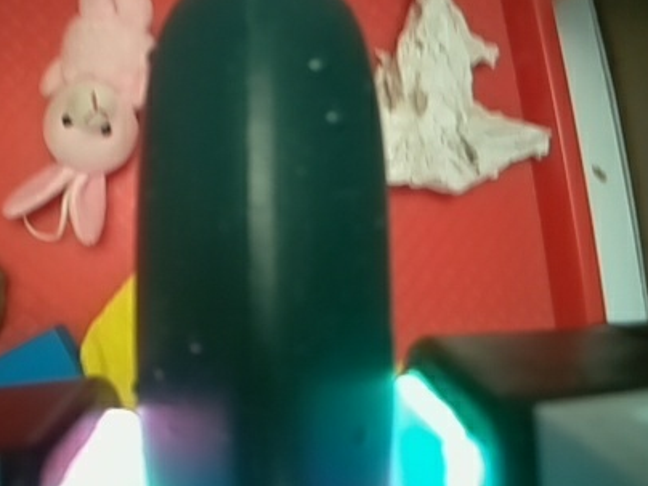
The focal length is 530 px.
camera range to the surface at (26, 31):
0.225 m.
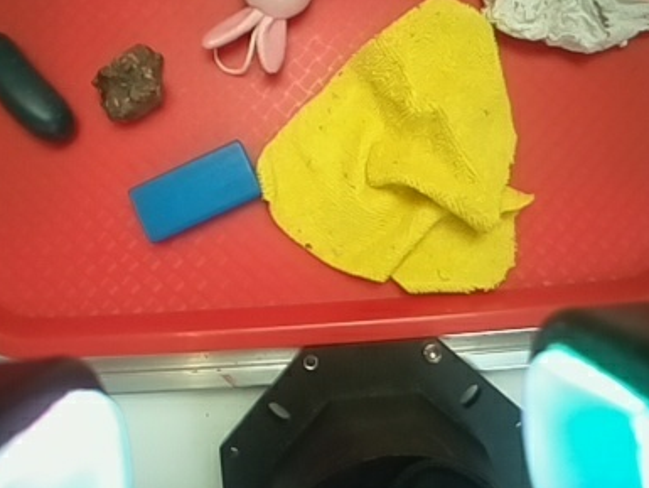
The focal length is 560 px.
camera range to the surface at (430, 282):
0.285 m.
